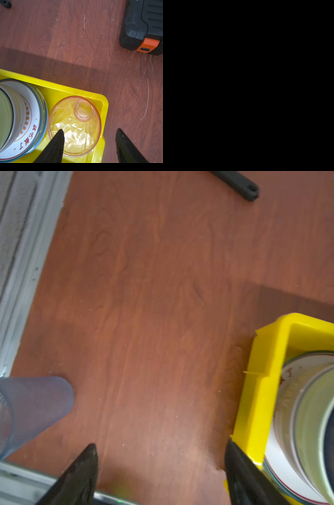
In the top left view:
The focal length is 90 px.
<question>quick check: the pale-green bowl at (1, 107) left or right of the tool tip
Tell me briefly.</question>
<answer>Left, as far as I can tell.</answer>
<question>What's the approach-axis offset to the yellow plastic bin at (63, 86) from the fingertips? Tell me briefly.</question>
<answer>Around 111 millimetres forward.</answer>
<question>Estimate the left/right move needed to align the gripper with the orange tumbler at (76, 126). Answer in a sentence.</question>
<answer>That's 19 millimetres left.</answer>
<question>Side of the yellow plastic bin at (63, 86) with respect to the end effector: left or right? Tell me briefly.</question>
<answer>Easy: left.</answer>
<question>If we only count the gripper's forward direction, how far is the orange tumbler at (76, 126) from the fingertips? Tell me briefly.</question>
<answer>36 millimetres.</answer>
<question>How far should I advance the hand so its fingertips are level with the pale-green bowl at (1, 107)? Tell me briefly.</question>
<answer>Something like 72 millimetres.</answer>
